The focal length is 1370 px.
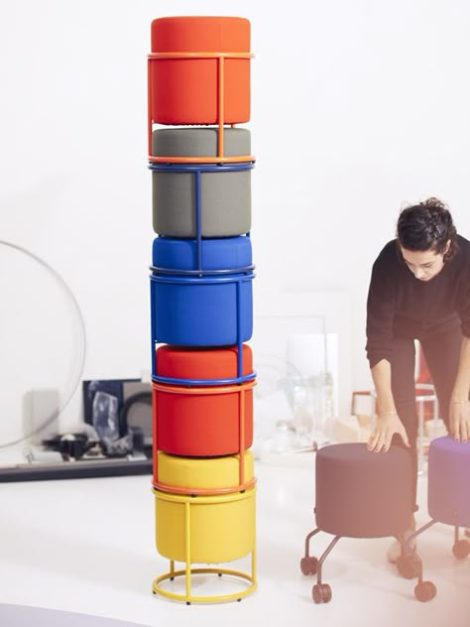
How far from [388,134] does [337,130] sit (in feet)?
0.77

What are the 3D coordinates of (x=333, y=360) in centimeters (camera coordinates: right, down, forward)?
(45, 22, 632)

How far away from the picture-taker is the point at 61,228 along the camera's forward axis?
20.0 feet

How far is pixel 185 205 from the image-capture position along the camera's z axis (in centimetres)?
408

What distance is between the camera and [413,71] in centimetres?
627

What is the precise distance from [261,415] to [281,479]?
0.46 m

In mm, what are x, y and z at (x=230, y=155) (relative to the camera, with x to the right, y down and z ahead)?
(-13, -472, 4102)

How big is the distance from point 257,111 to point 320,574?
2.61 meters

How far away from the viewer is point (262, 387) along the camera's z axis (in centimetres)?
631

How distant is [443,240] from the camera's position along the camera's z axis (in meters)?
4.22

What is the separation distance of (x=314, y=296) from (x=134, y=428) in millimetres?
1028

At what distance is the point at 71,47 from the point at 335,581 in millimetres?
2803

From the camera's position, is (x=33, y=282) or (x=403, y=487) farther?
(x=33, y=282)

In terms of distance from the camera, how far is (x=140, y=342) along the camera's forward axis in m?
6.21

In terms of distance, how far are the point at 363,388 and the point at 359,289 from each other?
469mm

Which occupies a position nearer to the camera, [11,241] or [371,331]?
[371,331]

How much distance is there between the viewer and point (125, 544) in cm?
485

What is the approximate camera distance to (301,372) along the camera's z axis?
6277 millimetres

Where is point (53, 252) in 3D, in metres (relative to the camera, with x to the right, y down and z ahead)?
(-0.81, -0.27, 6.11)

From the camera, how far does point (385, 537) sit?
457 cm

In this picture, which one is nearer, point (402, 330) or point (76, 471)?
point (402, 330)
